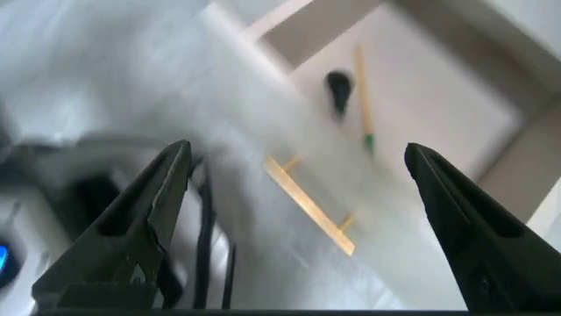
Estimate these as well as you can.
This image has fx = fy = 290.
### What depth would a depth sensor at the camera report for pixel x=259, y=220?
31.4 inches.

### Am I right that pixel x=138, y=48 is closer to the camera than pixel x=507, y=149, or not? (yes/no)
No.

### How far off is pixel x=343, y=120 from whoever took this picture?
17.5 inches.

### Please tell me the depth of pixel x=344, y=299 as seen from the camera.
29.3 inches.

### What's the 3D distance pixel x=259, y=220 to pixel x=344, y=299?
12.1 inches.

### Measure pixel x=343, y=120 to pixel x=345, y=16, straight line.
6.3 inches.

